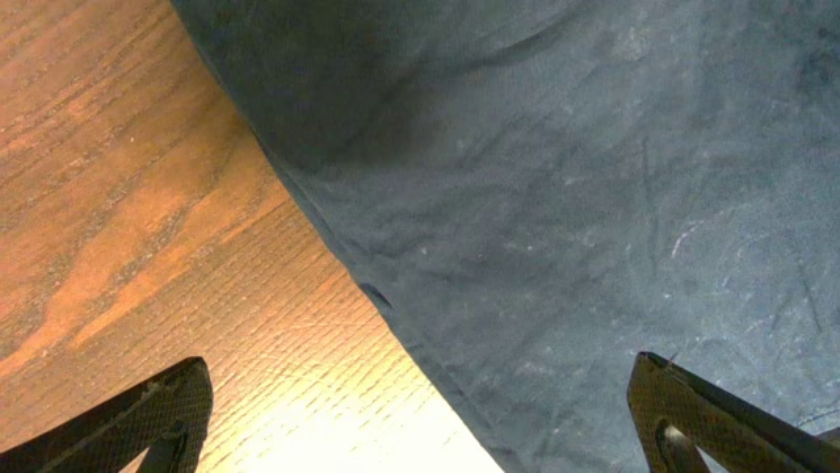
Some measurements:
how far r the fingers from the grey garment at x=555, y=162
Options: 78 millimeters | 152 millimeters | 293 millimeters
152 millimeters

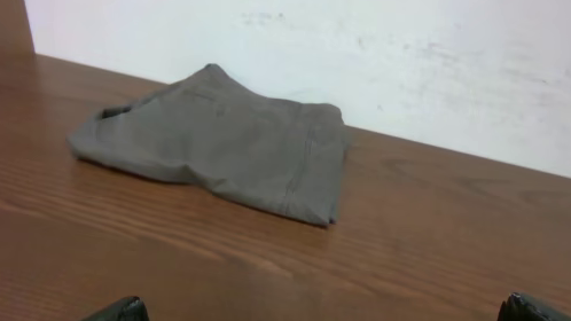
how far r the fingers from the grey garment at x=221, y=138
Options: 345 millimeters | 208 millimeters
345 millimeters

